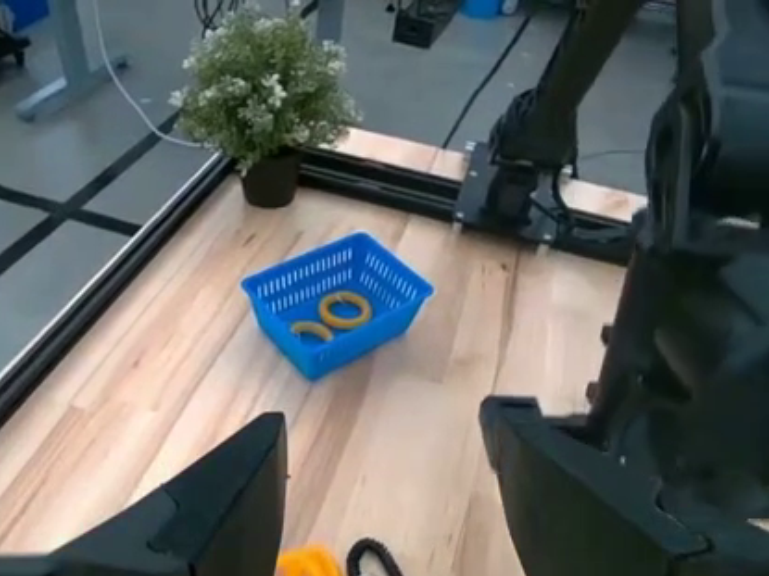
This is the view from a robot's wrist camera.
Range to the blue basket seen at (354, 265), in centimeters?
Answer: 64.6 centimetres
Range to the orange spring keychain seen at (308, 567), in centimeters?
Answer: 43.1 centimetres
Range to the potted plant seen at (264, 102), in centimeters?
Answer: 61.7 centimetres
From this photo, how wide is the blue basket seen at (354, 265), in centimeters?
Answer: 15.5 centimetres
